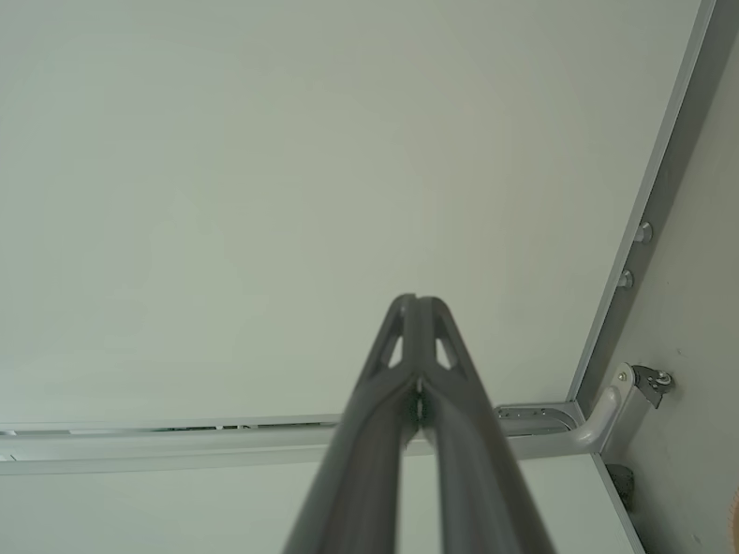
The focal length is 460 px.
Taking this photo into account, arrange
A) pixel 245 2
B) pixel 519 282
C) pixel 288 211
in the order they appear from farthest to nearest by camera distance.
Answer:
pixel 519 282
pixel 288 211
pixel 245 2

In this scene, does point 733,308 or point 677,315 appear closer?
point 733,308

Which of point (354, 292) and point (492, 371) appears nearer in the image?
point (354, 292)

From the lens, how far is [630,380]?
71.4cm

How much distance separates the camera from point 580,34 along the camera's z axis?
545 millimetres

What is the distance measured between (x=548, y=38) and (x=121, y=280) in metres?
0.707

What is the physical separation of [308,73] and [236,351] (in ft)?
1.627

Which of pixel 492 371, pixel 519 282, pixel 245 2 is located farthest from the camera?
pixel 492 371

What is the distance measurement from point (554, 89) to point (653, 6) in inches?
5.73

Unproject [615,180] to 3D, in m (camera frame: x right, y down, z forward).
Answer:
(0.368, -0.145, 0.658)

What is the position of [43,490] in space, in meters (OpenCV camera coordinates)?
(-0.533, 0.351, 0.775)

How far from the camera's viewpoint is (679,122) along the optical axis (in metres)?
0.674

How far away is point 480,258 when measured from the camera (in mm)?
738

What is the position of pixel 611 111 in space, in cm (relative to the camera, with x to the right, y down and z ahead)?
(33.0, -22.6, 59.9)

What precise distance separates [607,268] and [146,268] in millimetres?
746

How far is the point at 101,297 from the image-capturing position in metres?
0.762

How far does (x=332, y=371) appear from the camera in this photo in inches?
34.50

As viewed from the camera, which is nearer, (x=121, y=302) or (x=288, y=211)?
(x=288, y=211)

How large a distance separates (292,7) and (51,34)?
0.931 feet

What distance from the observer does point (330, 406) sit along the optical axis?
0.924 meters

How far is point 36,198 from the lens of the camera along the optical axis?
0.659 metres

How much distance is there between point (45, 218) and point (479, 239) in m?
0.637

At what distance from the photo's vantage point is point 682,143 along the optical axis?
26.45 inches
